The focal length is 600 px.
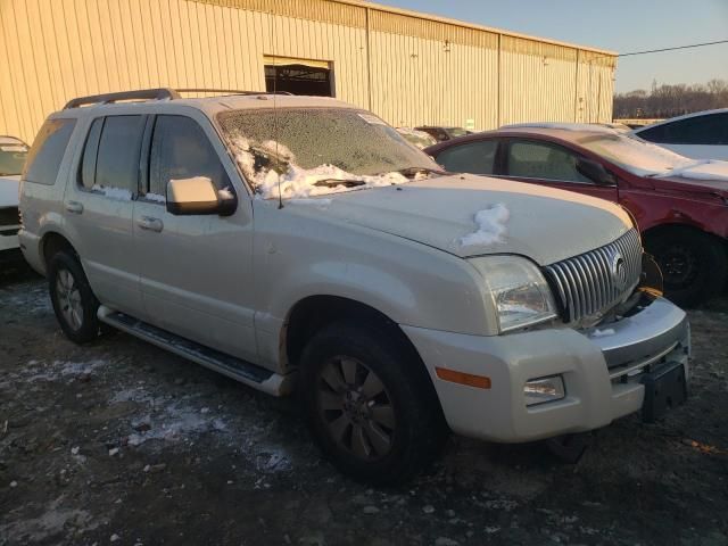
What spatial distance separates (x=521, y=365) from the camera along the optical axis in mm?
2273

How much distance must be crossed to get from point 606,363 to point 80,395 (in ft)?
10.9

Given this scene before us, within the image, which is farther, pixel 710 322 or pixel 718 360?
pixel 710 322

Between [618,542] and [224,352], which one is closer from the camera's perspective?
[618,542]

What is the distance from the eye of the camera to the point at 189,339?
375 centimetres

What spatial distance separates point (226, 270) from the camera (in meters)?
3.21

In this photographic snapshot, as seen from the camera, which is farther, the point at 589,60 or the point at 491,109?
the point at 589,60

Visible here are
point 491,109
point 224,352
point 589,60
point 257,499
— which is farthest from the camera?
point 589,60

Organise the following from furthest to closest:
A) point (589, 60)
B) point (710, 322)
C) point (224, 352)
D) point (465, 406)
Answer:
1. point (589, 60)
2. point (710, 322)
3. point (224, 352)
4. point (465, 406)

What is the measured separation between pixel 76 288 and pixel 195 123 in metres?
2.14

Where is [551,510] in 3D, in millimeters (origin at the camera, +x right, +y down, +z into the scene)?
(809, 1025, 2611)

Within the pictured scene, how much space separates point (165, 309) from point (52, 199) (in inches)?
68.3

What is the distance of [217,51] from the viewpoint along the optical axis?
15469mm

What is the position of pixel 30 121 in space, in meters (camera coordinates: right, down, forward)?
(-7.08, -3.22, 12.80)

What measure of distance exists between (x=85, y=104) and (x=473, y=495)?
4381mm

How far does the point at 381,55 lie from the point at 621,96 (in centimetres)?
4363

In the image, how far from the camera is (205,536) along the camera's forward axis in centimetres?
256

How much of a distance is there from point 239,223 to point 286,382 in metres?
0.86

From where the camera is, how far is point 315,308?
9.66 feet

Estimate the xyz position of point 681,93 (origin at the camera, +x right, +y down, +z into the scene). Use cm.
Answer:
(3158, -1780, 6000)

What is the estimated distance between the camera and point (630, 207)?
203 inches

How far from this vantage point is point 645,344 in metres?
2.58

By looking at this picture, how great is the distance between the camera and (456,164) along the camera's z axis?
6215 mm
